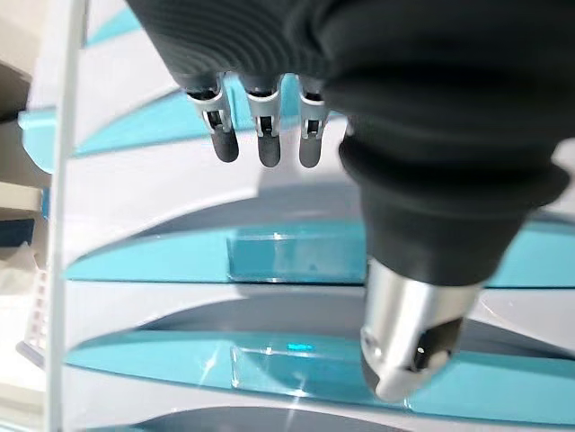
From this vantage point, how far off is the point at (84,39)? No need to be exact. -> 25 cm
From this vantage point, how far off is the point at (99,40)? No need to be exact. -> 24 cm
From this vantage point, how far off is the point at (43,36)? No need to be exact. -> 35 cm
